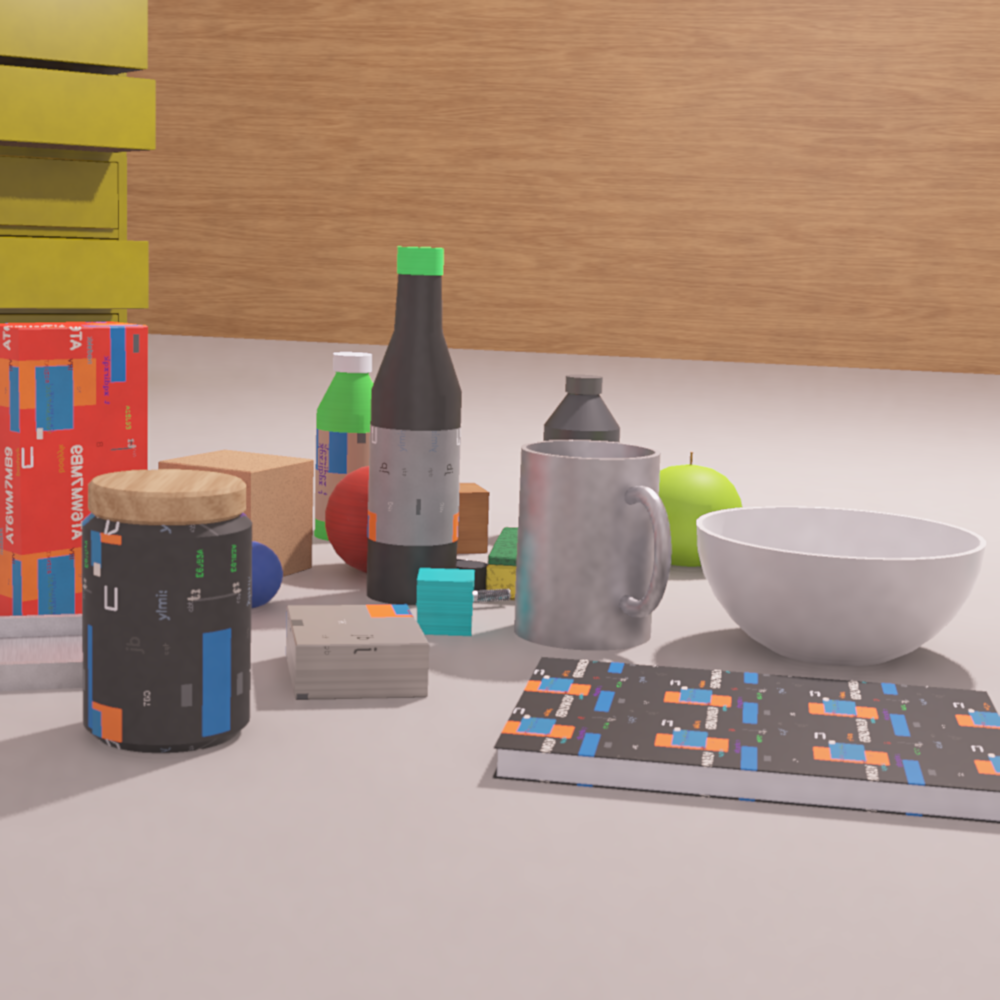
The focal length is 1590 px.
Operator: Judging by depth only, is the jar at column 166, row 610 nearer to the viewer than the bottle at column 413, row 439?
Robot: Yes
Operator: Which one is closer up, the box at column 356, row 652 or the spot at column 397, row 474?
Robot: The box at column 356, row 652
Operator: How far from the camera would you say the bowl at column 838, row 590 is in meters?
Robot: Roughly 0.875 meters
